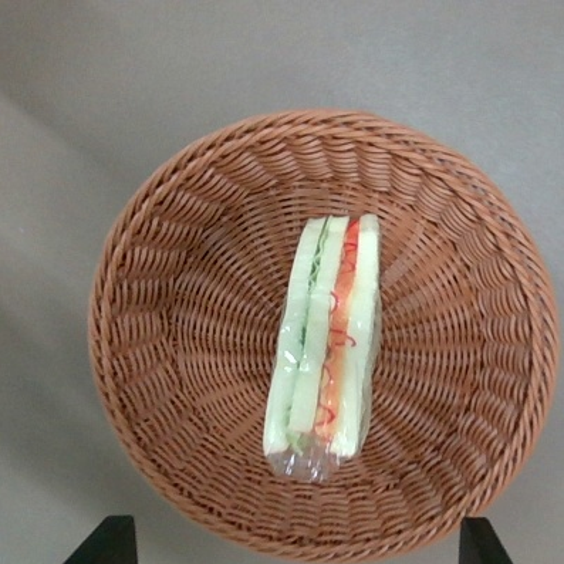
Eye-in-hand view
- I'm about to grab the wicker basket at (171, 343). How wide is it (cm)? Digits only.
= 29
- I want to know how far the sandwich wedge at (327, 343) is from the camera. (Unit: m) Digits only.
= 0.29
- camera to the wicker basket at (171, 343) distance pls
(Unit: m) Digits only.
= 0.39
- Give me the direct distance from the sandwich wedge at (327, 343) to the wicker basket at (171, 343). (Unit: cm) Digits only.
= 15
